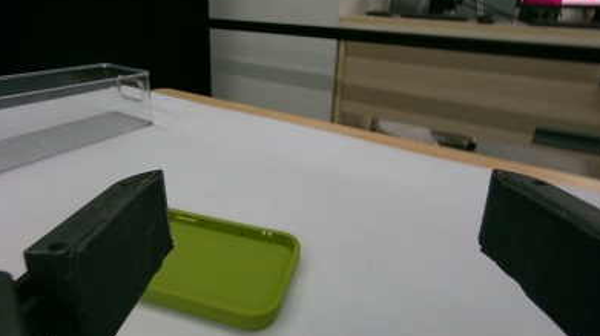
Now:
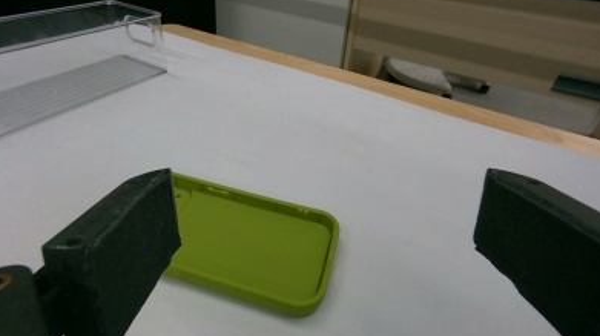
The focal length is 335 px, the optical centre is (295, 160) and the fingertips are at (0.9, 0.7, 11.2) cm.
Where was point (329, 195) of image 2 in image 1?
[295, 222]
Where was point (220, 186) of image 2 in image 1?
[188, 213]
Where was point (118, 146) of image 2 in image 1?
[96, 186]
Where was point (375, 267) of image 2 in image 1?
[336, 283]
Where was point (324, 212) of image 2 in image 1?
[287, 233]
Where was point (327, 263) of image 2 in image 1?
[285, 278]
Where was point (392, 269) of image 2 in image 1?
[353, 284]
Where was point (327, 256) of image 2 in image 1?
[286, 272]
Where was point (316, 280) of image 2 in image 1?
[273, 292]
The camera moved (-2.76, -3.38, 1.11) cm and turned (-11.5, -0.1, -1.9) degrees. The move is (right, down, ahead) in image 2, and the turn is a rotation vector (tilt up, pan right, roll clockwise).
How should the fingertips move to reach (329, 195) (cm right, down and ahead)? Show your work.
Same point in image 1: (295, 222)
Lens distortion: small
Without the rotation = (295, 222) rotated by (11.5, 0.1, 1.9) degrees = (295, 154)
Parallax in y = 154 - 195 = -41 px
Pixels from centre = 154 - 160 = -6 px
Depth = (focal length * move down - pixels from centre * move ahead) / parallax = (335 * (-3.38) - (-6) * 1.11) / (-41) = (-1132.3 - (-6.66)) / (-41) = -1125.64 / (-41) = 27.5 cm
Right of the camera = (x - centre x) * depth / focal length = (329 - 295) * 27.5 / 335 = 2.8 cm
Down from the camera = (y - centre y) * depth / focal length = (195 - 160) * 27.5 / 335 = 2.9 cm
Offset = (right, down, depth) - fingertips = (2.8, 2.9, 27.5) - (0.9, 0.7, 11.2) = (1.9, 2.2, 16.3) cm
Between the fingers? no
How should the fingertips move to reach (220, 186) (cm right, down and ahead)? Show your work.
Same point in image 1: (188, 213)
Lens distortion: small
Without the rotation = (188, 213) rotated by (11.5, 0.1, 1.9) degrees = (189, 142)
Parallax in y = 142 - 186 = -44 px
Pixels from centre = 142 - 160 = -18 px
Depth = (focal length * move down - pixels from centre * move ahead) / parallax = (335 * (-3.38) - (-18) * 1.11) / (-44) = (-1132.3 - (-19.98)) / (-44) = -1112.32 / (-44) = 25.3 cm
Right of the camera = (x - centre x) * depth / focal length = (220 - 295) * 25.3 / 335 = -5.7 cm
Down from the camera = (y - centre y) * depth / focal length = (186 - 160) * 25.3 / 335 = 2.0 cm
Offset = (right, down, depth) - fingertips = (-5.7, 2.0, 25.3) - (0.9, 0.7, 11.2) = (-6.6, 1.3, 14.1) cm
Between the fingers? no
